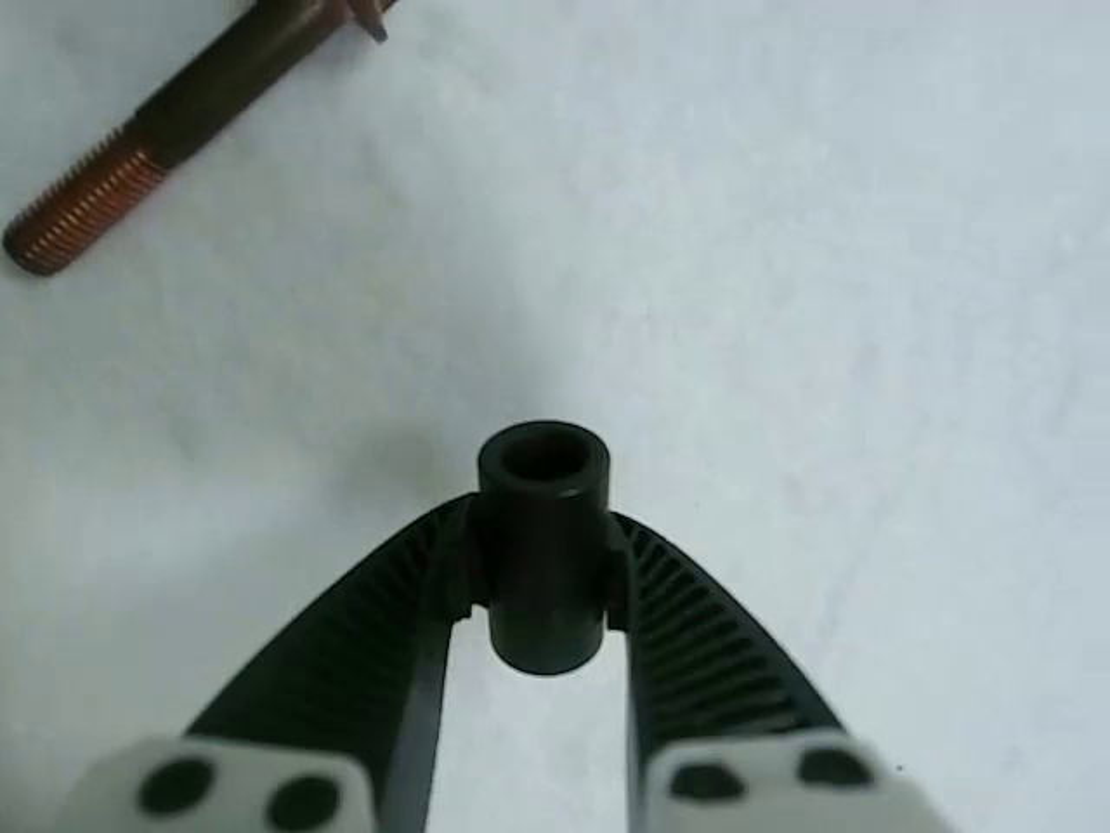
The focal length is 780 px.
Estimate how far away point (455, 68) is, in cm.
13.8
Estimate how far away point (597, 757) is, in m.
0.170
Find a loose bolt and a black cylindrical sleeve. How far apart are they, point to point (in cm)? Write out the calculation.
Loose bolt: at (174, 122), depth ≈ 12.3 cm
Black cylindrical sleeve: at (547, 537), depth ≈ 11.4 cm
Gap across the image ≈ 8.6 cm
Depth gap = 12.3 − 11.4 = 0.9 cm
Straight-line distance = √(gap across the image² + depth gap²) = √(8.6² + 0.9²) = 8.6 cm
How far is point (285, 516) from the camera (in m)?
0.150
